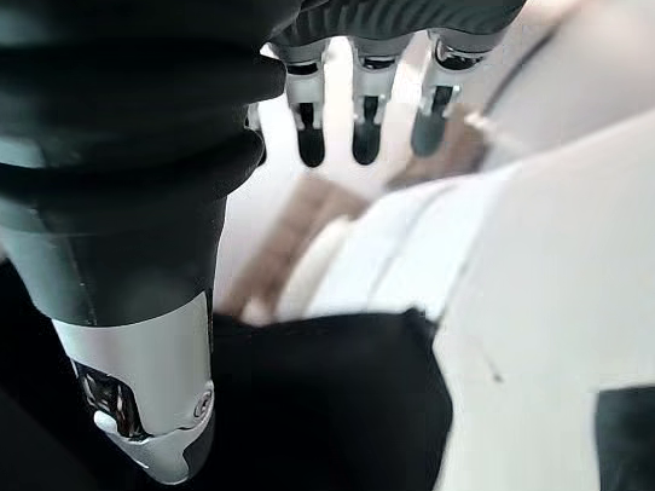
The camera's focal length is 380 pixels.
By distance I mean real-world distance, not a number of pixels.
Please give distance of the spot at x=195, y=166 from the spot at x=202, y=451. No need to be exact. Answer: Around 3 inches, point to point.
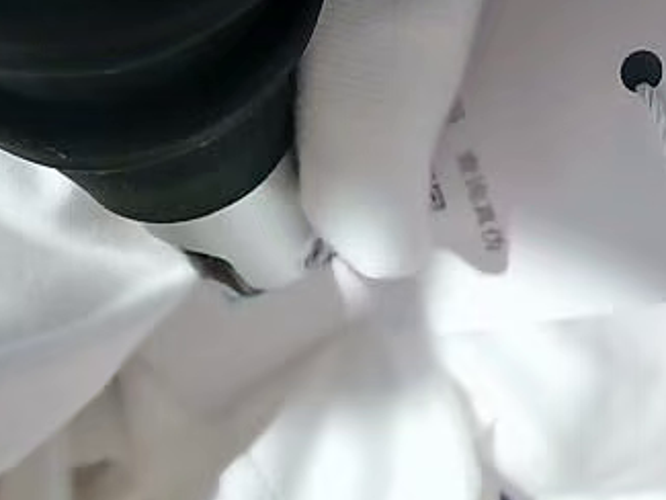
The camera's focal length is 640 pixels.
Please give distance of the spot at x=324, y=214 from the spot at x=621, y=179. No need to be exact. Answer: Around 2 inches, point to point.
